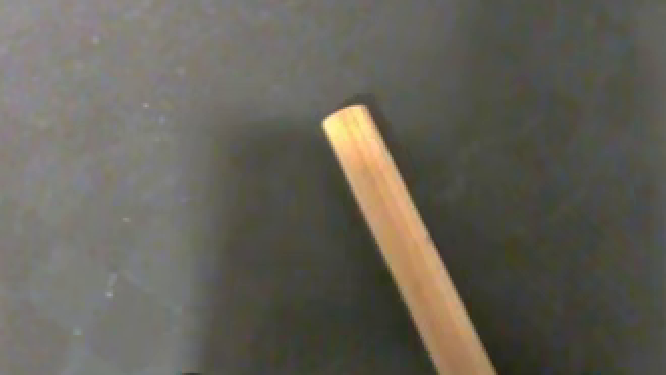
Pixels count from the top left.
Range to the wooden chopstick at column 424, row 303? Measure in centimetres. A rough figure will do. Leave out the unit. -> 10
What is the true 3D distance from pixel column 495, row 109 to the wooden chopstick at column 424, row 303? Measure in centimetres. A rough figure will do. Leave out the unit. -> 3
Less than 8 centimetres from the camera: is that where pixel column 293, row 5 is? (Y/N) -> N.
